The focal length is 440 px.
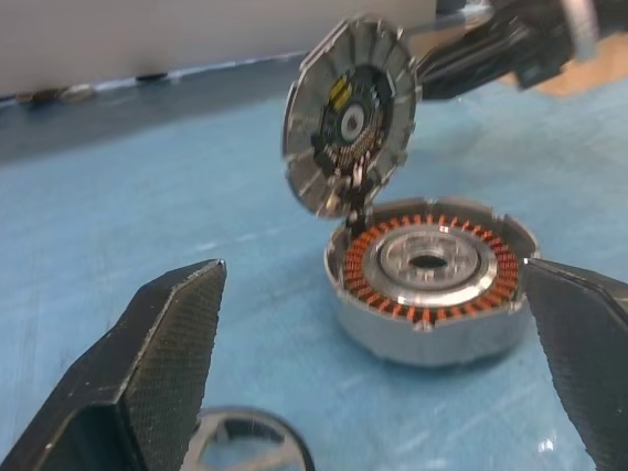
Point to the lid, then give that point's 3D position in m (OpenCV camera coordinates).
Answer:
(350,128), at (0.018, -0.051, 0.209)

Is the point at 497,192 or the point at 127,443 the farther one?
the point at 497,192

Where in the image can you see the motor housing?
[429, 276]

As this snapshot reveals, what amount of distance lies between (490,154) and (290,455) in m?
0.265

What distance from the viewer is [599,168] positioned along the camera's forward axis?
29.1 centimetres

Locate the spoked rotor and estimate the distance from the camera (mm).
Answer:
[242, 470], 146 mm

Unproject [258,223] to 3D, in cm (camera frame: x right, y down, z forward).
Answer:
(-3.6, -0.8, 28.7)

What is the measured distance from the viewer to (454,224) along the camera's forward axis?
8.61 inches

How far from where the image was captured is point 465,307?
17.3 centimetres

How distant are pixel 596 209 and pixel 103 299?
0.947 feet

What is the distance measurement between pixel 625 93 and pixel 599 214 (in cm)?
21.1

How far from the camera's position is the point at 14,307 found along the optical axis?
24.5 centimetres

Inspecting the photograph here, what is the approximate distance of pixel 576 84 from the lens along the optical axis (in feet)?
1.359

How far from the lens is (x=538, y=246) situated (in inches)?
7.35

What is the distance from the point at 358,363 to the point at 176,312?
0.398 ft

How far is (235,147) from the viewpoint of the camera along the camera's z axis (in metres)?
0.400

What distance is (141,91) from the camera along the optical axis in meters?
0.615

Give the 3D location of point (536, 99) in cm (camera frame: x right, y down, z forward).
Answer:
(20.7, -12.6, 39.8)

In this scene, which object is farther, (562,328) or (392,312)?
(392,312)

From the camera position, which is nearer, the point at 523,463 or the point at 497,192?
the point at 523,463
